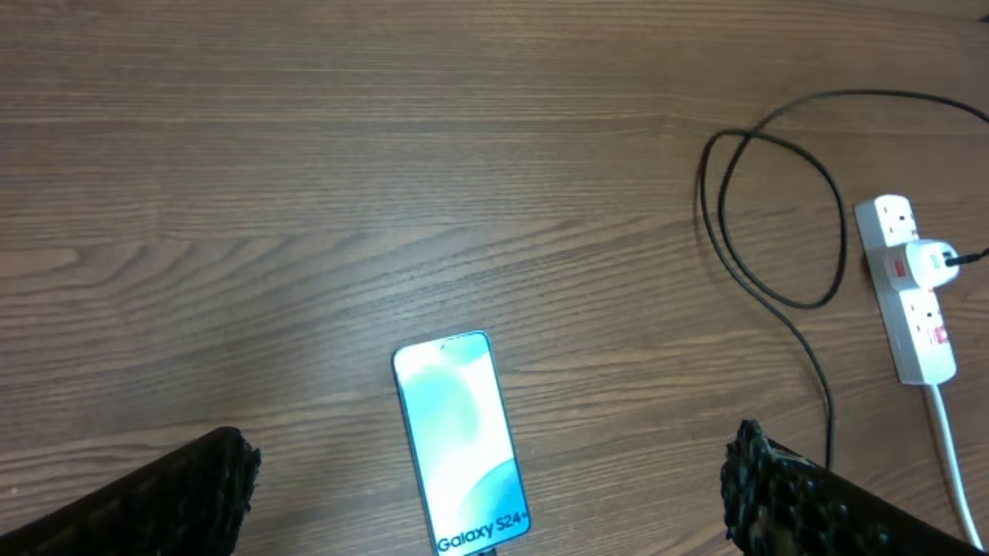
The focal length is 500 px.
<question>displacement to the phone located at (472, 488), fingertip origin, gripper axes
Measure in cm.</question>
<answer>1.7 left, 23.1 down, 19.5 forward</answer>
